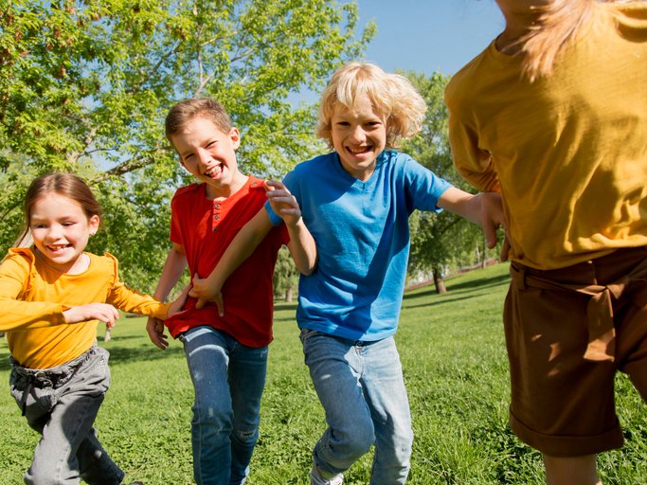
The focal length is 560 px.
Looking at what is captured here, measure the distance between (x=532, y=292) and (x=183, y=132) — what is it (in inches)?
86.5

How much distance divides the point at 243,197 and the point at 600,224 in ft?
6.92

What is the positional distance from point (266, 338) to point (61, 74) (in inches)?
425

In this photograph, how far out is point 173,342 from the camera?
81.0 feet

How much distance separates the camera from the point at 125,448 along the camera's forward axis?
5.16 metres

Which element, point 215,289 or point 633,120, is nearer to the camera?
point 633,120

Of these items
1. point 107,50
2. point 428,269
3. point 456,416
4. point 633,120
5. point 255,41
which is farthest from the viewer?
point 428,269

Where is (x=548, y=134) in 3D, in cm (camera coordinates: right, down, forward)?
(80, -38, 200)

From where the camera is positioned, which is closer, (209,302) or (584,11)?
(584,11)

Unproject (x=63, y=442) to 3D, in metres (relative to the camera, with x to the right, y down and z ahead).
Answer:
(-1.41, 1.09, 3.06)

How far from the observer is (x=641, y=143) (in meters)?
1.94

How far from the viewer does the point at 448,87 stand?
91.4 inches

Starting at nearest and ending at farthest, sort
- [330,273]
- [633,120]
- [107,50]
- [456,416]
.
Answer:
[633,120], [330,273], [456,416], [107,50]

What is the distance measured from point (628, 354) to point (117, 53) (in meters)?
13.2

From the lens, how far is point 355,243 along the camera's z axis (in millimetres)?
2947

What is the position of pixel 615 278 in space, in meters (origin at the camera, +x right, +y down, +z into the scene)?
(1.05, 0.13, 2.01)

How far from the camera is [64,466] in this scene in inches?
118

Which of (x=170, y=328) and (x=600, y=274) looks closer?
(x=600, y=274)

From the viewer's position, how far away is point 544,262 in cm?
210

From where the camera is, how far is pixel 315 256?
3.01 m

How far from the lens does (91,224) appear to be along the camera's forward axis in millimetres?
3512

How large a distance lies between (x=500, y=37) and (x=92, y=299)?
107 inches

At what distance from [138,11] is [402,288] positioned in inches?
473
